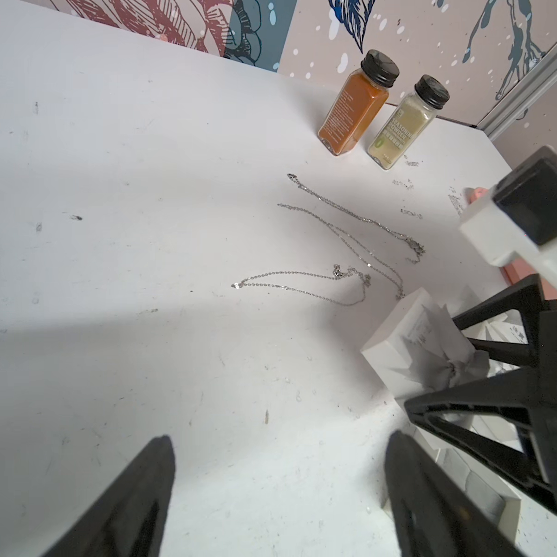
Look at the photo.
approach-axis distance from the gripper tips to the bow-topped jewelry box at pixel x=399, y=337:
4 in.
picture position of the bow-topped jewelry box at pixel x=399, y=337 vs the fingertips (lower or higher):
Higher.
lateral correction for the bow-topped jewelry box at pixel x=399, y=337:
Right.
